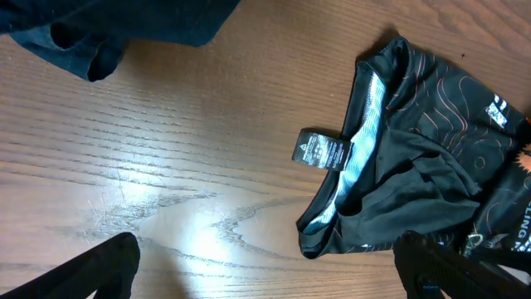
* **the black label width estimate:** 3.1 cm
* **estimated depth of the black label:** 24.6 cm
